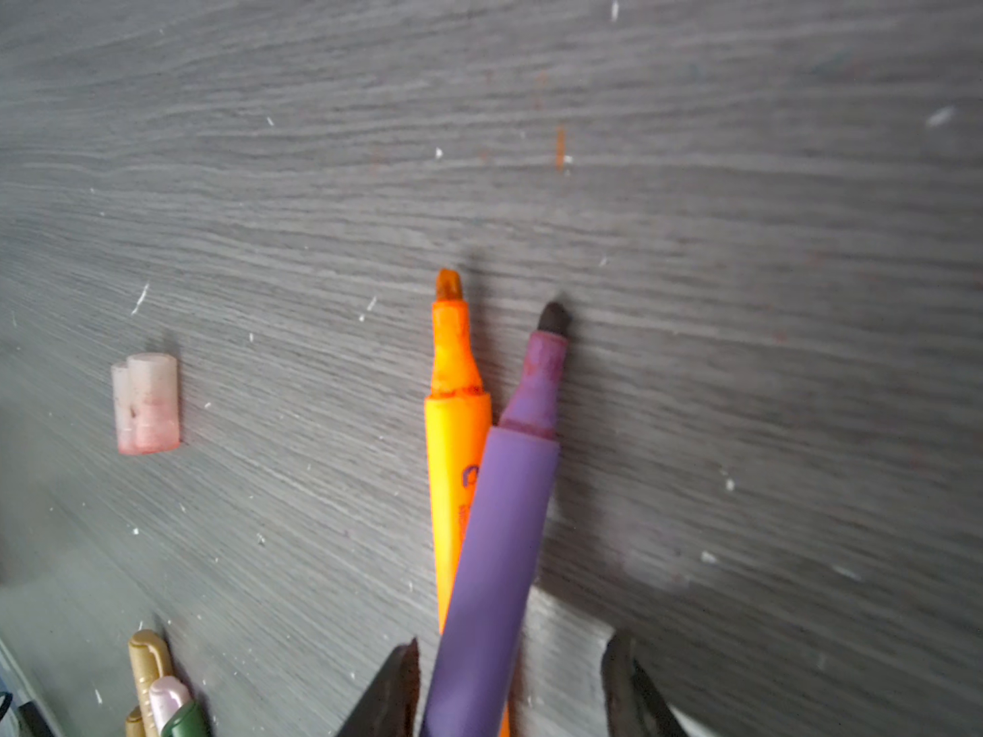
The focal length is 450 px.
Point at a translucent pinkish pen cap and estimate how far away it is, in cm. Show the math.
Position in the image: (152, 369)
Endpoints: (151, 353), (158, 451)
Size in pixels = √((158 - 151)² + (451 - 353)²) = 98 px
Actual size ≈ 3.7 cm
Depth = focal length · actual size / size in pixels = 450 · 3.7 / 98 = 17.0 cm
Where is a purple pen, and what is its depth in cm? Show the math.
Position in the image: (521, 453)
Endpoints: (462, 550), (536, 566)
Size in pixels = √((536 - 462)² + (566 - 550)²) = 76 px
Actual size ≈ 1.5 cm
Depth = focal length · actual size / size in pixels = 450 · 1.5 / 76 = 8.9 cm
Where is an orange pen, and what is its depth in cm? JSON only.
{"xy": [458, 406], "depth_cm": 9.7}
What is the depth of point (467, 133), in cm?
9.9
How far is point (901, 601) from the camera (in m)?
0.072
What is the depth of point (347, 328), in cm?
12.7
